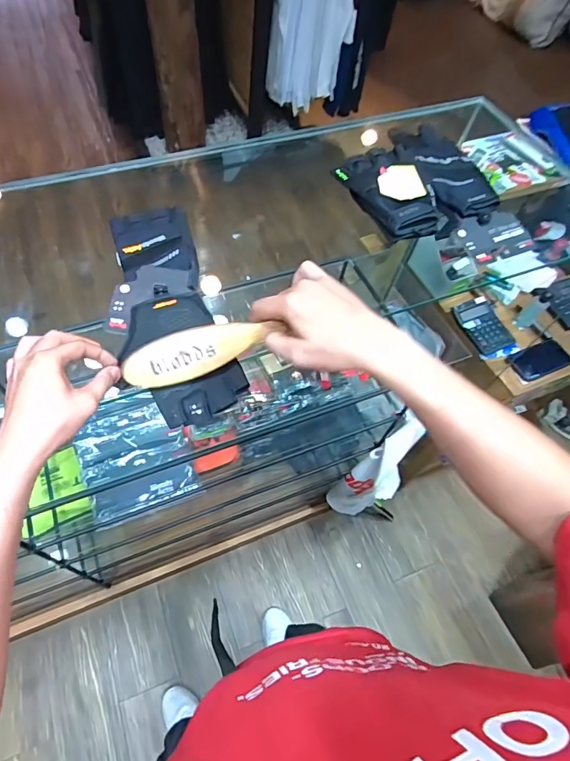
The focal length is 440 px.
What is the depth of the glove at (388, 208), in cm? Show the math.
Opposite edges: (356, 156), (428, 235)
Real size: about 15.2 cm
Apparent size = sqrt((428 - 356)^2 + (235 - 156)^2) = 107 px
Distance = focal length * real size / apparent size = 440 * 15.2 / 107 = 62.5 cm
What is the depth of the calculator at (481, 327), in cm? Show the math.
Opposite edges: (466, 301), (504, 358)
Real size: about 16.9 cm
Apparent size = sqrt((504 - 466)^2 + (358 - 301)^2) = 69 px
Distance = focal length * real size / apparent size = 440 * 16.9 / 69 = 107.8 cm
